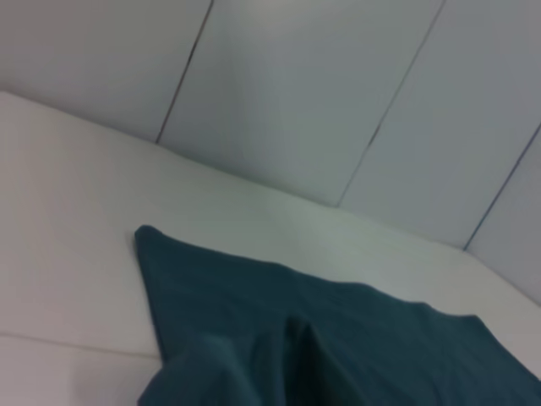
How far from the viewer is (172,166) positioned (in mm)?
835

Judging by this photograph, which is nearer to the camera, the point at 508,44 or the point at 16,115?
the point at 16,115

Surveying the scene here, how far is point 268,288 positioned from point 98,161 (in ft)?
1.031

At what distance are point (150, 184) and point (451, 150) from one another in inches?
27.58

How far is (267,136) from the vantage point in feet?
3.175

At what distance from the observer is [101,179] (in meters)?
0.651

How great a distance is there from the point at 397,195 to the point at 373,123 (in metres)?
0.183

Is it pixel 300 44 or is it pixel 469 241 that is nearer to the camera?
pixel 300 44

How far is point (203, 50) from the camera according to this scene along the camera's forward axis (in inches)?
34.41

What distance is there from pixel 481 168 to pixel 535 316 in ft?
1.158

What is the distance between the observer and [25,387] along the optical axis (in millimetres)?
302

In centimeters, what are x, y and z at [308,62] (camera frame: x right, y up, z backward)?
(7.9, 26.2, -93.7)

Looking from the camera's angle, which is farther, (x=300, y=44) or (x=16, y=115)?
(x=300, y=44)

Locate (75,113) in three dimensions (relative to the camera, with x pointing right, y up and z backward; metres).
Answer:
(-0.310, 0.152, -0.851)

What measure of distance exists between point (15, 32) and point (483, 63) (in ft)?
2.829

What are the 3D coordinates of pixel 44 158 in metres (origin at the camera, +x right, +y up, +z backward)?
(-0.268, 0.059, -0.633)

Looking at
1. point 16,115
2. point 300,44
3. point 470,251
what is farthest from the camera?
point 470,251

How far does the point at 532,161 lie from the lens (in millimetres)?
1173

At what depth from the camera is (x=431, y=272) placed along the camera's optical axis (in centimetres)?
93.7

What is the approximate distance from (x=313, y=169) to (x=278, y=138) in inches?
4.01

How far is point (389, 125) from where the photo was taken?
3.419 ft

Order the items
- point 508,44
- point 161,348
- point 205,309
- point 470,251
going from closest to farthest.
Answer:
1. point 161,348
2. point 205,309
3. point 508,44
4. point 470,251

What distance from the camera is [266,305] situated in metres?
0.523
